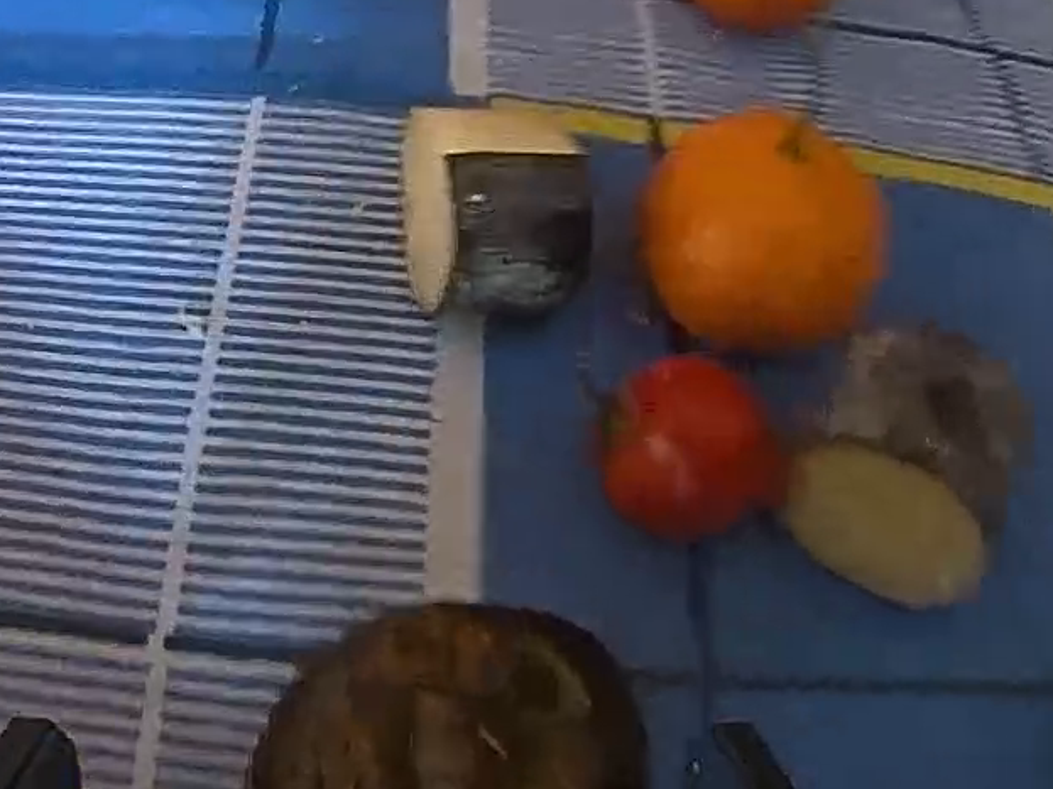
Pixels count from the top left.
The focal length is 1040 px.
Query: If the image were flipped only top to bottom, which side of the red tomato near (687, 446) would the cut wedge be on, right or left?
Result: left
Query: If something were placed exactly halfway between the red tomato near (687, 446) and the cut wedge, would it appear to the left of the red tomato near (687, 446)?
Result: yes
